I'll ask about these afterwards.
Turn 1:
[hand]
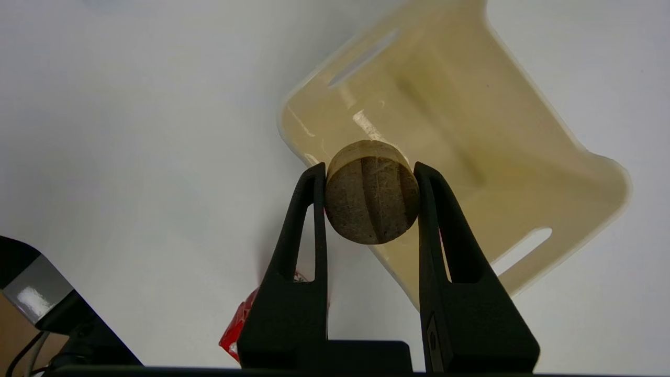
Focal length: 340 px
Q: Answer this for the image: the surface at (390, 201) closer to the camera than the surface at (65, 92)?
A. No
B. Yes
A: B.
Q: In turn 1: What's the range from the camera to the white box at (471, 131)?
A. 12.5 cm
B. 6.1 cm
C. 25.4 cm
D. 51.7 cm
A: C.
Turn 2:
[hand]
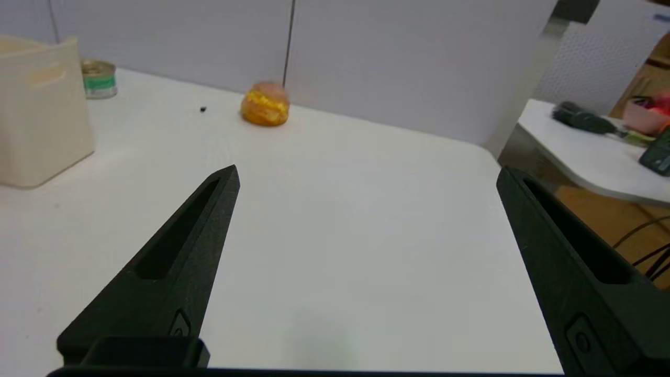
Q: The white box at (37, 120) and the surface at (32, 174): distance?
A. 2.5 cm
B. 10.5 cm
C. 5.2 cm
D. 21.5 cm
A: C.
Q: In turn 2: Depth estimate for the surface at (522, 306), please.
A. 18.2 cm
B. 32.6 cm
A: B.
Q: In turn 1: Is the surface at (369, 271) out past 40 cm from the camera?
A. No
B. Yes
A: A.
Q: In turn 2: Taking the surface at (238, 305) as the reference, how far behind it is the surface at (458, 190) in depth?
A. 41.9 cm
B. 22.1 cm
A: B.
